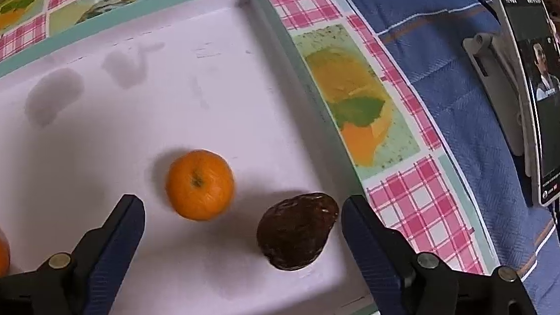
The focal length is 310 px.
To reach the horizontal middle of the picture, the tray @ (82, 120) must slide right.
With respect to the tray @ (82, 120), the smaller orange @ (199, 186) is positioned to the right in the frame.
the dark wrinkled avocado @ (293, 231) is the destination; in depth from the camera, the tray @ (82, 120) goes closer
If the smaller orange @ (199, 186) were picked up and set down at the dark wrinkled avocado, it would have traveled across the image to the right.
In image terms, the vertical direction the tray @ (82, 120) must move to reach the smaller orange @ (199, 186) is down.
